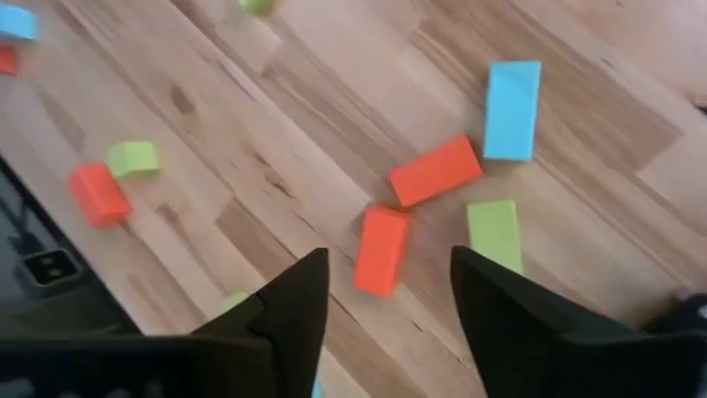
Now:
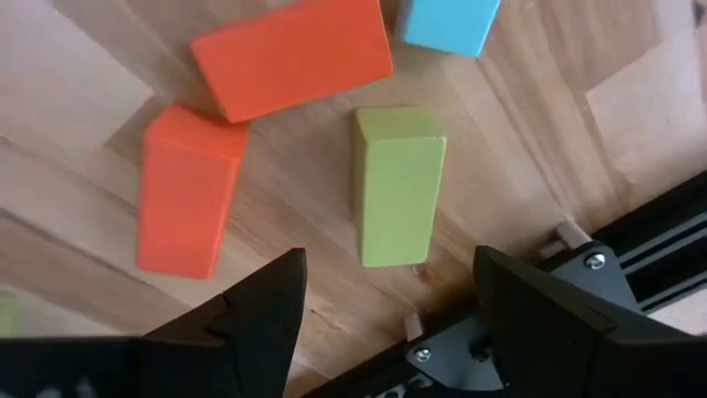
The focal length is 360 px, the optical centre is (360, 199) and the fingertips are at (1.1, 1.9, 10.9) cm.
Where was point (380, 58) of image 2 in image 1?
[473, 166]
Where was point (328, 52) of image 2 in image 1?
[447, 167]
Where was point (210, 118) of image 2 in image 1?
[395, 209]
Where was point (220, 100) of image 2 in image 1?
[398, 197]
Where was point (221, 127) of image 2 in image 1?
[400, 212]
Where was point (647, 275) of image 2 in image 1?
out of view
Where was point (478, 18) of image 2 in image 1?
[522, 137]
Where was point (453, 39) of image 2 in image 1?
[511, 150]
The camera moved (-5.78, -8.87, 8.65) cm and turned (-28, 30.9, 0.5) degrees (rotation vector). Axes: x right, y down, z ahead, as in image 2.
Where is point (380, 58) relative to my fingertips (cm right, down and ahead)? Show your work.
Match in image 1: (473, 166)
Lens distortion: small
Without the rotation = (473, 166) rotated by (28, -30.9, -0.5) degrees = (270, -39)
Shift in x = 270 - 380 = -110 px
Pixels from centre = 270 - 360 = -90 px
Depth = (focal length × move right - pixels from centre × move ahead) / shift = (360 × (-5.78) - (-90) × 8.65) / (-110) = (-2080.8 - (-778.5)) / (-110) = -1302.3 / (-110) = 11.8 cm
Right of the camera = (x - centre x) × depth / focal length = (380 - 360) × 11.8 / 360 = 0.7 cm
Down from the camera = (y - centre y) × depth / focal length = (58 - 199) × 11.8 / 360 = -4.6 cm
Offset = (right, down, depth) - fingertips = (0.7, -4.6, 11.8) - (1.1, 1.9, 10.9) = (-0.4, -6.5, 0.9) cm
Between the fingers? no
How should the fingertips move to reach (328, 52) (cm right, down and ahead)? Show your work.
Match in image 1: (447, 167)
Lens distortion: small
Without the rotation = (447, 167) rotated by (28, -30.9, -0.5) degrees = (239, -43)
Shift in y = -43 - 52 = -95 px
Pixels from centre = -43 - 199 = -242 px
Depth = (focal length × move down - pixels from centre × move ahead) / shift = (360 × (-8.87) - (-242) × 8.65) / (-95) = (-3193.2 - (-2093.3)) / (-95) = -1099.9 / (-95) = 11.6 cm
Right of the camera = (x - centre x) × depth / focal length = (328 - 360) × 11.6 / 360 = -1.0 cm
Down from the camera = (y - centre y) × depth / focal length = (52 - 199) × 11.6 / 360 = -4.7 cm
Offset = (right, down, depth) - fingertips = (-1.0, -4.7, 11.6) - (1.1, 1.9, 10.9) = (-2.1, -6.6, 0.7) cm
Between the fingers? no
